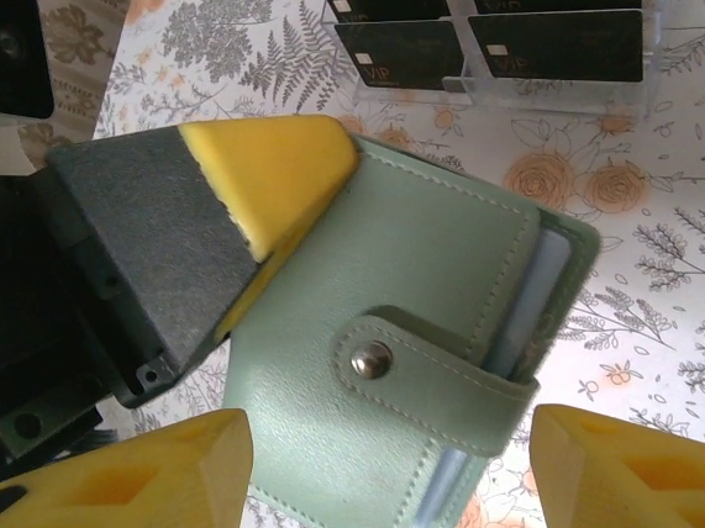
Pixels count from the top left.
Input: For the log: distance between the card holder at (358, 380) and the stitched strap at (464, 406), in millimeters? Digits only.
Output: 28
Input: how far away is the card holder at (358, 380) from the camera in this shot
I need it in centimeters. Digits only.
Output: 12.5
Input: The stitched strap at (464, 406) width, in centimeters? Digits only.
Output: 2.0
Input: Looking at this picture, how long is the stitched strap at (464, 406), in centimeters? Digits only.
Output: 4.9
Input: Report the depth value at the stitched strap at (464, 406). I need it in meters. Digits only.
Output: 0.118
